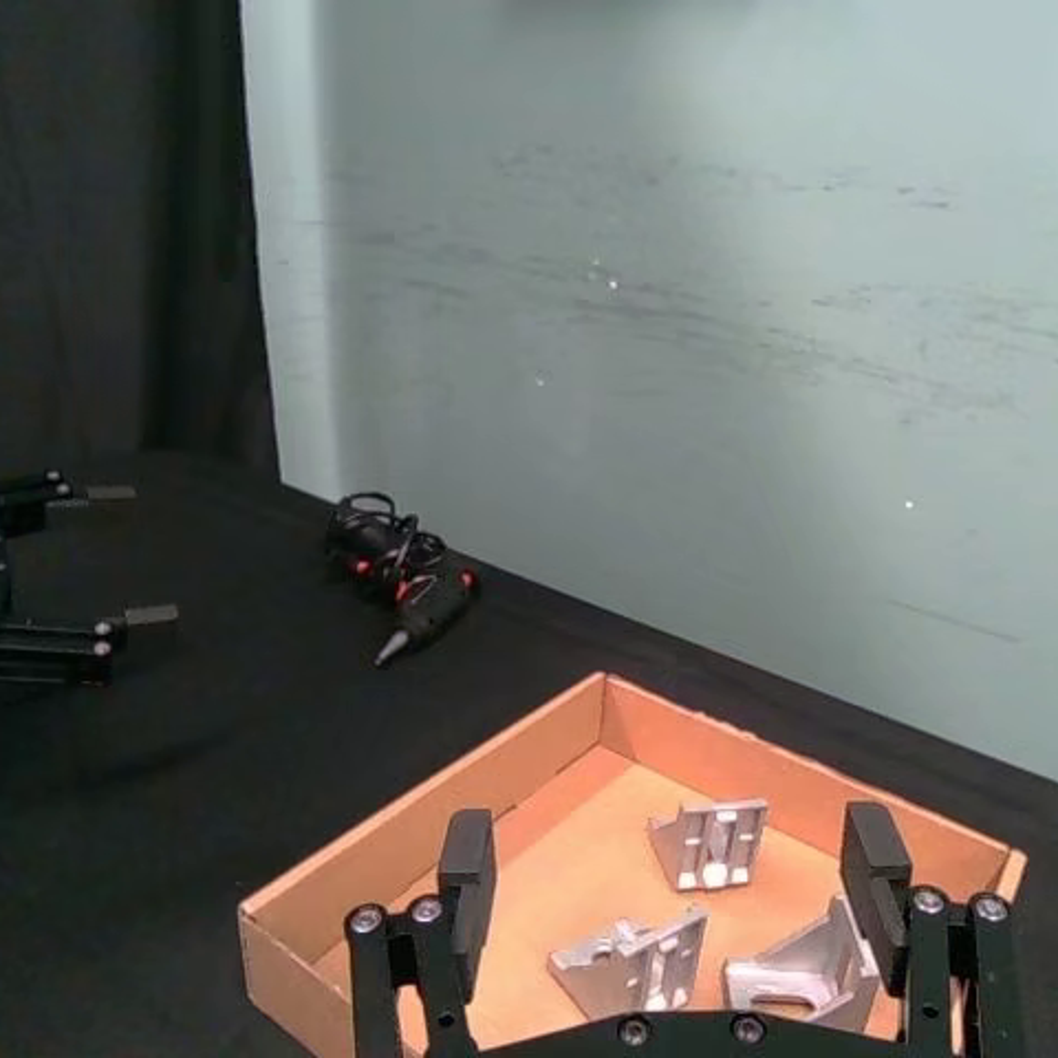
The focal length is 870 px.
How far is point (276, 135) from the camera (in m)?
0.995
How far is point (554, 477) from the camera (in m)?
0.943
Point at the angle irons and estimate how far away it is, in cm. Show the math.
Position in the image: (629, 962)
Endpoints: (553, 978), (697, 957)
Size in pixels = sqrt((697 - 553)^2 + (978 - 957)^2) = 146 px
Real size: about 5.0 cm
Distance from the camera = focal length * real size / size in pixels = 870 * 5.0 / 146 = 29.8 cm
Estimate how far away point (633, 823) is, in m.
0.383
